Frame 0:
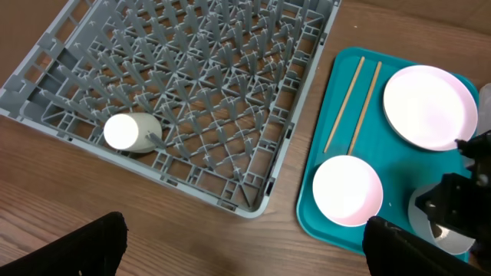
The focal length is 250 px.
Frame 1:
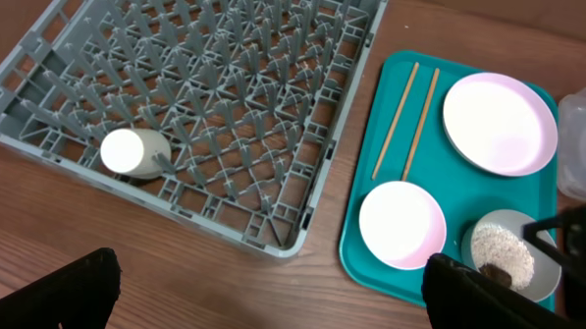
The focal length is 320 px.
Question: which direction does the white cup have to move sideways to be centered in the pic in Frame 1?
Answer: Right.

